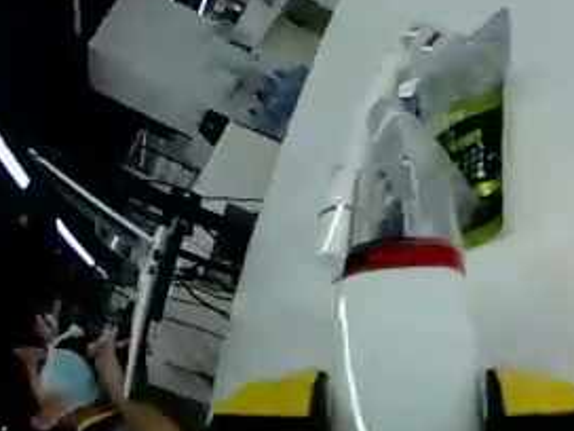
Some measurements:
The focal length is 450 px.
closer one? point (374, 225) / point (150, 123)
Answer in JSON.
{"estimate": "point (374, 225)"}
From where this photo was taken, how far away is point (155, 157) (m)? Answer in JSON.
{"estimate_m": 5.232}
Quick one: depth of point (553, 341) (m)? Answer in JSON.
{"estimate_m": 0.143}
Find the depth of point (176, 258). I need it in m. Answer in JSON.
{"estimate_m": 0.674}
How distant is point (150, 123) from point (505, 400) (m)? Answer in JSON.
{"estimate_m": 5.391}
